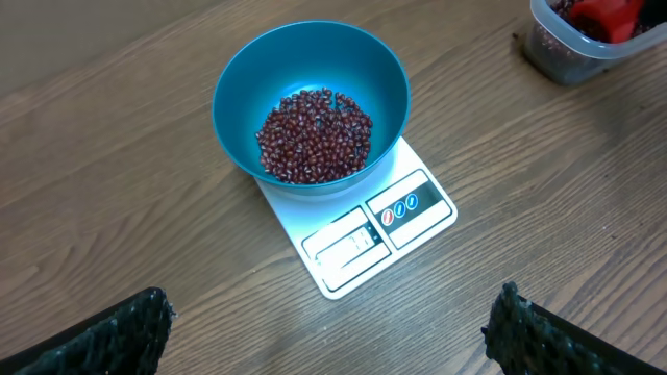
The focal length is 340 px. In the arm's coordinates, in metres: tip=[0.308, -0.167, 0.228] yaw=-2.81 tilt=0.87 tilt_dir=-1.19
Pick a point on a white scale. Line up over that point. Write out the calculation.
White scale: at (355, 228)
Going straight down, the gripper lands at: (348, 328)
Error right in the picture ≈ 0.008 m
Error up in the picture ≈ 0.089 m
Picture right, in the arm's axes = (cos(yaw), sin(yaw)) = (cos(-2.81), sin(-2.81)) = (-0.946, -0.326)
Picture up, in the arm's axes = (-sin(yaw), cos(yaw)) = (0.326, -0.946)
Move = error right · picture right + error up · picture up = 0.008 · (-0.946, -0.326) + 0.089 · (0.326, -0.946) = (0.021, -0.087) m
Target = tip + move = (0.308, -0.167) + (0.021, -0.087) = (0.329, -0.254) m
Length of the move = √(0.021² + (-0.087)²) = 0.089 m
Lined up before the move (within 0.02 m)? 0.089 ≥ 0.02, so no
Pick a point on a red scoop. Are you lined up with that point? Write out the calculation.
Red scoop: at (610, 16)
Going straight down, the gripper lands at: (348, 328)
Error right in the picture ≈ 0.266 m
Error up in the picture ≈ 0.286 m
Picture right, in the arm's axes = (cos(yaw), sin(yaw)) = (cos(-2.81), sin(-2.81)) = (-0.946, -0.326)
Picture up, in the arm's axes = (-sin(yaw), cos(yaw)) = (0.326, -0.946)
Move = error right · picture right + error up · picture up = 0.266 · (-0.946, -0.326) + 0.286 · (0.326, -0.946) = (-0.158, -0.357) m
Target = tip + move = (0.308, -0.167) + (-0.158, -0.357) = (0.150, -0.524) m
Length of the move = √((-0.158)² + (-0.357)²) = 0.390 m
Lined up (within 0.02 m)? 0.390 ≥ 0.02, so no
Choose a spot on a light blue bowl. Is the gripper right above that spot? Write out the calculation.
Light blue bowl: at (311, 55)
Going straight down, the gripper lands at: (348, 328)
Error right in the picture ≈ -0.034 m
Error up in the picture ≈ 0.253 m
Picture right, in the arm's axes = (cos(yaw), sin(yaw)) = (cos(-2.81), sin(-2.81)) = (-0.946, -0.326)
Picture up, in the arm's axes = (-sin(yaw), cos(yaw)) = (0.326, -0.946)
Move = error right · picture right + error up · picture up = -0.034 · (-0.946, -0.326) + 0.253 · (0.326, -0.946) = (0.115, -0.228) m
Target = tip + move = (0.308, -0.167) + (0.115, -0.228) = (0.423, -0.395) m
Length of the move = √(0.115² + (-0.228)²) = 0.255 m
Lined up (within 0.02 m)? 0.255 ≥ 0.02, so no
